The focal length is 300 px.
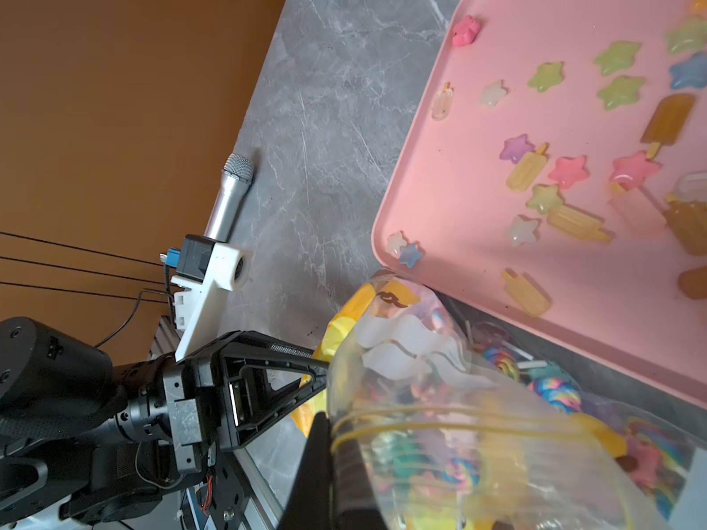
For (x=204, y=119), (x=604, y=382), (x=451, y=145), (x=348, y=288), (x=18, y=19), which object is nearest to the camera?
(x=604, y=382)

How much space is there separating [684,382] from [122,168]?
678mm

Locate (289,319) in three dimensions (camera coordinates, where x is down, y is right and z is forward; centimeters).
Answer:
(6.2, -8.1, 36.4)

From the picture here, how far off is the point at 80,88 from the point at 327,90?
376 mm

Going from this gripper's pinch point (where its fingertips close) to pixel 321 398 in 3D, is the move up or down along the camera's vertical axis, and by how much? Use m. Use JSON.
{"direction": "down", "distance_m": 0.047}

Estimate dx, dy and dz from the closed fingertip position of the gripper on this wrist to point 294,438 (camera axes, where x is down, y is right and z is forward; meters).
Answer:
(0.126, -0.058, 0.225)

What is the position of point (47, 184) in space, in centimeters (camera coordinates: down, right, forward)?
(-11.6, -47.2, 42.0)

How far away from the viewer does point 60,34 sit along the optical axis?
0.384 meters

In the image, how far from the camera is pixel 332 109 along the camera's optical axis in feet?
1.289

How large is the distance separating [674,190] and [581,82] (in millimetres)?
92

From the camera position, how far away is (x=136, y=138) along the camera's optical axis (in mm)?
477

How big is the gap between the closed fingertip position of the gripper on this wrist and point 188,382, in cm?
13.6

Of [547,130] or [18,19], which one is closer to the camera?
[547,130]

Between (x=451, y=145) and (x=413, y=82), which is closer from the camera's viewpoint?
(x=451, y=145)

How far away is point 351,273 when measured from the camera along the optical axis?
319 mm

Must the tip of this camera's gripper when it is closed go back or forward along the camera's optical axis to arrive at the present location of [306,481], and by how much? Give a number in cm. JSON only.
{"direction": "back", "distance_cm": 2.9}

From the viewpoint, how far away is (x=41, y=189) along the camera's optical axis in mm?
418

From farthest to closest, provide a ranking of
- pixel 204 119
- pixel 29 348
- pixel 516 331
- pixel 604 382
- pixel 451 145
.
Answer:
pixel 204 119
pixel 451 145
pixel 516 331
pixel 604 382
pixel 29 348

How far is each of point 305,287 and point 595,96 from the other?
0.980 feet

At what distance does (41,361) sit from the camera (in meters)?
0.154

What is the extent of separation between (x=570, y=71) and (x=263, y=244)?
1.219 ft

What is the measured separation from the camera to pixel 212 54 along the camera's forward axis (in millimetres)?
517

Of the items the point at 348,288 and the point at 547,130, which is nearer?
the point at 547,130

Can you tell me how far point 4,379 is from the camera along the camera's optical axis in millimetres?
146

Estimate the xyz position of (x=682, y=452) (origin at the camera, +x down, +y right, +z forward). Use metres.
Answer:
(0.084, 0.157, 0.158)

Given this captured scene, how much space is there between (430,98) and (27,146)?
0.559m

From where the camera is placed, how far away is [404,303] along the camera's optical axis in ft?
0.694
